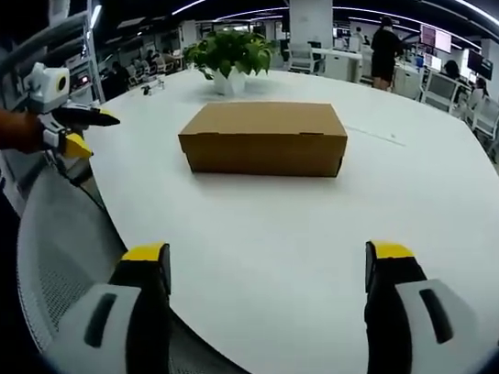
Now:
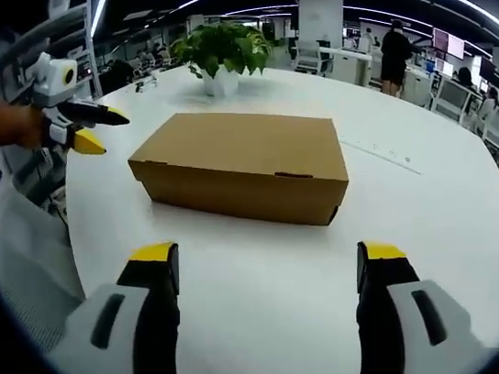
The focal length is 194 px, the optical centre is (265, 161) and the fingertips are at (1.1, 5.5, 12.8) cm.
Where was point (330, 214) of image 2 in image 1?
[336, 167]
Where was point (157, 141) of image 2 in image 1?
[199, 121]
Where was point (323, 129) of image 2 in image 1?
[326, 110]
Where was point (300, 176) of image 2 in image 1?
[315, 135]
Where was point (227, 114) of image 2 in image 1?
[252, 103]
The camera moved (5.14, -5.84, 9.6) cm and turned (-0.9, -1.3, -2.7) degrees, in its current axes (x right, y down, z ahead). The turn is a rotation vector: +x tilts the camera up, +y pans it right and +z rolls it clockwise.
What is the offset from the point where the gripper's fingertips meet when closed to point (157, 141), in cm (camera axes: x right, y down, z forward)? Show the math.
Same point in image 1: (199, 121)
Lens distortion: too large to triangulate
Depth ≈ 26.7 cm
Right of the camera ≈ -16.9 cm
Down from the camera ≈ -3.0 cm
From the fingertips = (right, down, depth) − fingertips = (-16.9, -3.0, 26.7) − (1.1, 5.5, 12.8) = (-18.0, -8.5, 13.9) cm
Would the fingertips close on that exact spot? no
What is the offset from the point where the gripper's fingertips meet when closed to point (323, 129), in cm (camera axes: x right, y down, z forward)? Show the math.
Same point in image 1: (326, 110)
Lens distortion: too large to triangulate
Depth ≈ 28.0 cm
Right of the camera ≈ 8.7 cm
Down from the camera ≈ -4.7 cm
From the fingertips = (right, down, depth) − fingertips = (8.7, -4.7, 28.0) − (1.1, 5.5, 12.8) = (7.6, -10.2, 15.2) cm
Would the fingertips close on that exact spot? no
